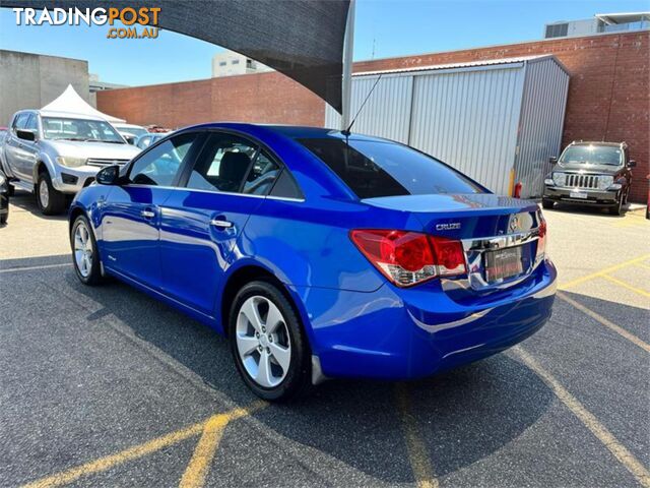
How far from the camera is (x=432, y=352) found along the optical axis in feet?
7.50

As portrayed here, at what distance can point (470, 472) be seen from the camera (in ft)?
7.46

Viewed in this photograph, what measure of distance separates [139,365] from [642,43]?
58.4ft

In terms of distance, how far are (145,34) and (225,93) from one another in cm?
2525

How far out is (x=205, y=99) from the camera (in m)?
33.8

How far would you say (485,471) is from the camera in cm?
228

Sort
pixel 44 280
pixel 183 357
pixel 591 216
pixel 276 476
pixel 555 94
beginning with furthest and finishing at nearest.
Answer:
pixel 555 94 → pixel 591 216 → pixel 44 280 → pixel 183 357 → pixel 276 476

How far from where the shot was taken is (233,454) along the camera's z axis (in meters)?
2.34

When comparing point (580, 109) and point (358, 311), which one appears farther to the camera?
point (580, 109)

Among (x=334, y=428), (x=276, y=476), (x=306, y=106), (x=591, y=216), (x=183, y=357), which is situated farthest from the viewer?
(x=306, y=106)

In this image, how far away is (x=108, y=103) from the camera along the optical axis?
44.7m

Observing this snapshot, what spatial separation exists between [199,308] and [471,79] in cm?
1360

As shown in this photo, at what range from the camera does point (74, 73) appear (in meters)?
40.3

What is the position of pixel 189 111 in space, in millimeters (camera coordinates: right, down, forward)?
(-9808, -9588, 35500)

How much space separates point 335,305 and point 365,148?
1351 millimetres

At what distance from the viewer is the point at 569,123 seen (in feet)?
55.7

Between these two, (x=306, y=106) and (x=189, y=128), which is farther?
(x=306, y=106)

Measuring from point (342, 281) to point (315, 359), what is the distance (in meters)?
0.46

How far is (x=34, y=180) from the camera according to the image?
927 cm

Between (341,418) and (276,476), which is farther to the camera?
(341,418)

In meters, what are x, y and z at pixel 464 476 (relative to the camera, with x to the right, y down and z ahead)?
(0.64, 1.06, 2.25)

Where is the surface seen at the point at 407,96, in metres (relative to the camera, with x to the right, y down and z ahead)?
(2.74, -4.89, 16.25)

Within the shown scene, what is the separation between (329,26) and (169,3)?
278 cm
